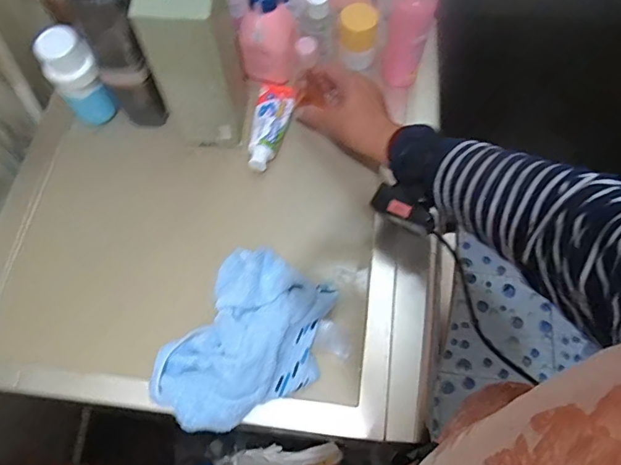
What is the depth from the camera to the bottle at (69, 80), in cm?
60.3
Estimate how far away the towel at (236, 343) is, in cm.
50.5
